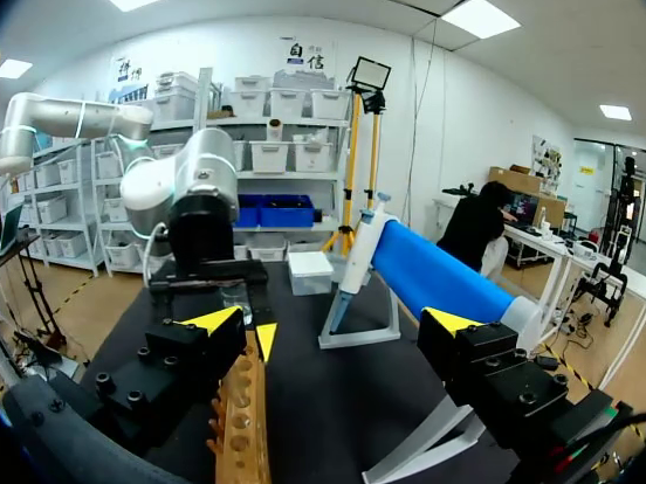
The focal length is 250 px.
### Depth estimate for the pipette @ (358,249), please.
about 32.6 cm

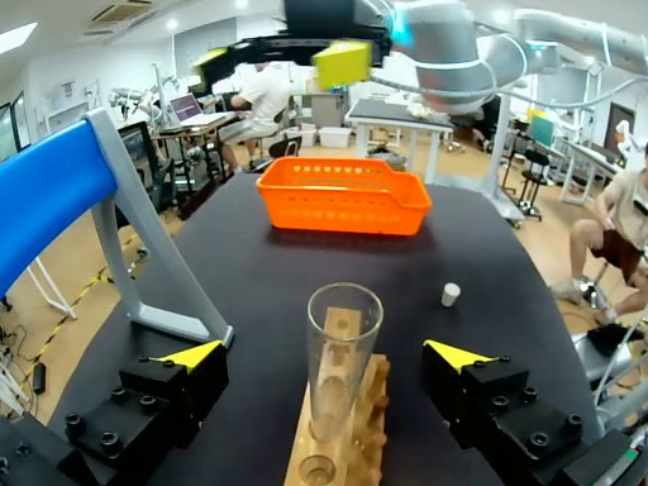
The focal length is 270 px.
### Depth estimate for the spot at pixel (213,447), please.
about 18.3 cm

